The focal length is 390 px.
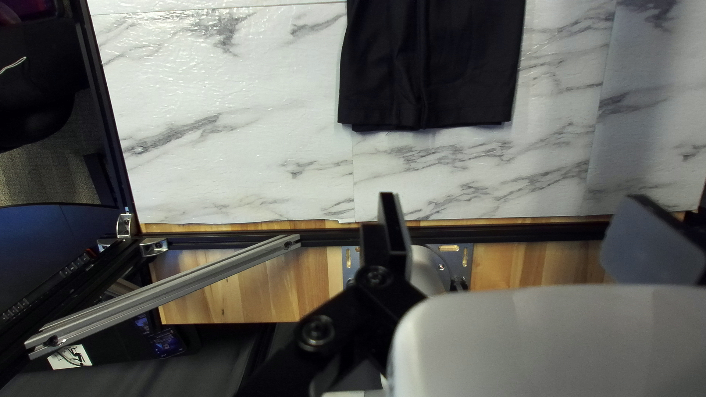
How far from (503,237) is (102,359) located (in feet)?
2.96

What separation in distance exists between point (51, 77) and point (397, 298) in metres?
1.03

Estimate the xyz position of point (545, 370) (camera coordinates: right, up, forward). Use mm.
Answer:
(34, -28, 64)

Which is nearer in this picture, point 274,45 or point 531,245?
point 274,45

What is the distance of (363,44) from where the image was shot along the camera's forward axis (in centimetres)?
45.7

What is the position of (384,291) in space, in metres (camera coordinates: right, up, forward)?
(0.011, -0.023, 0.100)

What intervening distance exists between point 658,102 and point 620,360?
55.3 cm

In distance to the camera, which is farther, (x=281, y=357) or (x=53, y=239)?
(x=53, y=239)

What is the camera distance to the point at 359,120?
47.2 cm

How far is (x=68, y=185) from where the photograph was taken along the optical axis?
149.0cm

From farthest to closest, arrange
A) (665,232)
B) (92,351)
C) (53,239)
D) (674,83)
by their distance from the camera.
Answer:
(92,351) > (53,239) > (674,83) > (665,232)

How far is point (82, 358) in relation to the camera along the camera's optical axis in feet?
2.94

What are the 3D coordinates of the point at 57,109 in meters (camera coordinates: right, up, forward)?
(-0.692, 0.222, 0.941)

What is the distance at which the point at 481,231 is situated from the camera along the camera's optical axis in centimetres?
53.5

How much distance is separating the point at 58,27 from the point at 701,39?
3.541 ft

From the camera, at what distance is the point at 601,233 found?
528 mm

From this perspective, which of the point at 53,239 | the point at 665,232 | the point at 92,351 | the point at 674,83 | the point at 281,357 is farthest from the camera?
the point at 92,351

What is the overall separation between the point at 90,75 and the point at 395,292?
1.783 feet

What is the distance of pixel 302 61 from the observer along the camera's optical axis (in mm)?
472

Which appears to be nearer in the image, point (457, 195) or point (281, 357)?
point (281, 357)

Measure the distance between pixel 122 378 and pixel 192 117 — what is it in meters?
0.82

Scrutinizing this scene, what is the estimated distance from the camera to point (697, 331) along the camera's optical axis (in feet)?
0.23

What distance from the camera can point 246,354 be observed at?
1.02 metres
